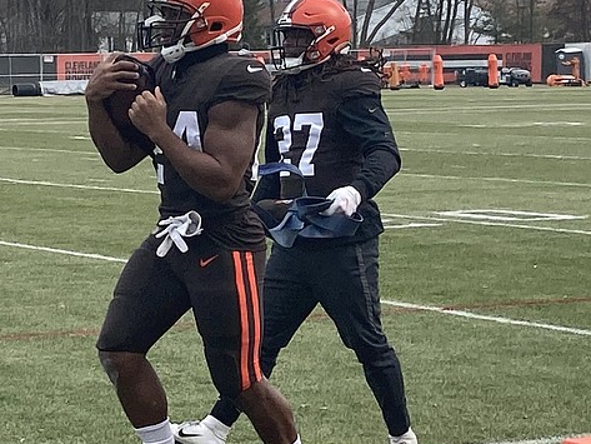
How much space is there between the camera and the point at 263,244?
5.32 m

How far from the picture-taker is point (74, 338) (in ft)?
30.4

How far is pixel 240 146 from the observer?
5029mm

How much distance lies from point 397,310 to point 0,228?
5.91m

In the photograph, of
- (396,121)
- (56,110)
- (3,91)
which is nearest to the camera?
(396,121)

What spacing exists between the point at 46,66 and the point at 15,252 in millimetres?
54176

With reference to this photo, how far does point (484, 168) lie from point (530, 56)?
5040 centimetres

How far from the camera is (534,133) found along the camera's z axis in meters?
29.9

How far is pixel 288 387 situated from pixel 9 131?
26.0 m

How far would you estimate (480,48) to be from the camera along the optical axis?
72.8 meters

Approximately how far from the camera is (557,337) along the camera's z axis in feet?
30.5

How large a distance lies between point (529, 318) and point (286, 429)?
4859 mm

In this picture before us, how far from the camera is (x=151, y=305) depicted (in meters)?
5.21

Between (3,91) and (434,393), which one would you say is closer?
(434,393)

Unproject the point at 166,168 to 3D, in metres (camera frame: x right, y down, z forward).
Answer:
(-0.40, -0.17, 5.22)

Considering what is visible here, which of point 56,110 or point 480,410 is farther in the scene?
point 56,110

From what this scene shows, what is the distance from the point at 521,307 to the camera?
10.3 metres

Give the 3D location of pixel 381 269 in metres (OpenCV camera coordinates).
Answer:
(0.63, 0.35, 12.09)

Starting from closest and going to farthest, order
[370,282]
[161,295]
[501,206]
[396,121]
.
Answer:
[161,295], [370,282], [501,206], [396,121]

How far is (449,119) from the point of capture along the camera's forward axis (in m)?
36.1

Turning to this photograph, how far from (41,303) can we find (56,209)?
21.0 ft

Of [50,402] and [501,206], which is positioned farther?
[501,206]

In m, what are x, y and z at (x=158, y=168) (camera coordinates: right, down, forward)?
(-0.44, -0.17, 5.29)
